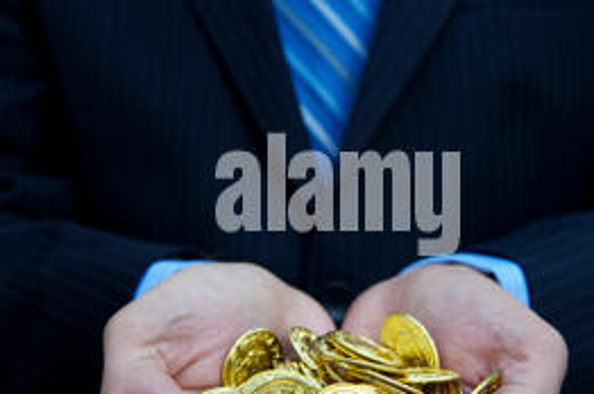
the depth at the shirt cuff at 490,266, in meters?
0.85 m

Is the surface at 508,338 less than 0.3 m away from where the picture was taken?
no

